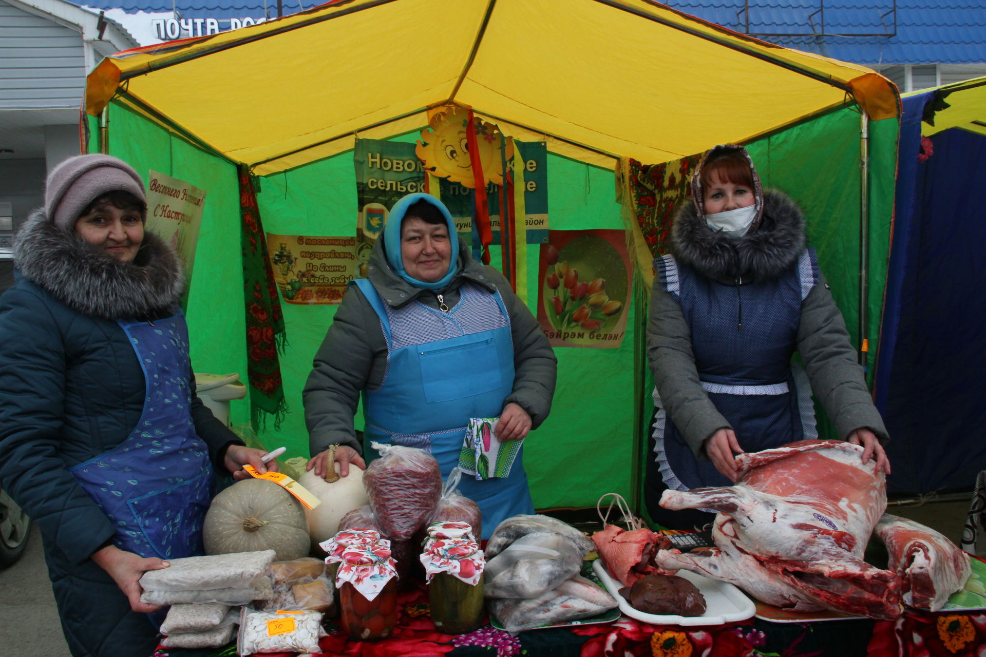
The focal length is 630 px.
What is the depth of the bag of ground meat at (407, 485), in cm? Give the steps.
Edge pixels: (400, 445), (400, 541)
True size ~ 22.5 cm
Size in pixels = 541 - 445 = 96 px
Depth = focal length * true size / size in pixels = 630 * 22.5 / 96 = 147.7 cm
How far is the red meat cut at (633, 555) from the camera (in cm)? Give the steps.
Edge pixels: (594, 543), (671, 543)
True size ~ 19.0 cm
Size in pixels = 671 - 594 = 77 px
Depth = focal length * true size / size in pixels = 630 * 19.0 / 77 = 155.5 cm
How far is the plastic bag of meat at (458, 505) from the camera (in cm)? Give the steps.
Edge pixels: (456, 466), (432, 522)
True size ~ 15.0 cm
Size in pixels = sqrt((456 - 432)**2 + (522 - 466)**2) = 61 px
Depth = focal length * true size / size in pixels = 630 * 15.0 / 61 = 154.9 cm
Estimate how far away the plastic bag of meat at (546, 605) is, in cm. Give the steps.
Edge pixels: (490, 621), (610, 594)
True size ~ 27.2 cm
Size in pixels = sqrt((610 - 490)**2 + (621 - 594)**2) = 123 px
Depth = focal length * true size / size in pixels = 630 * 27.2 / 123 = 139.3 cm
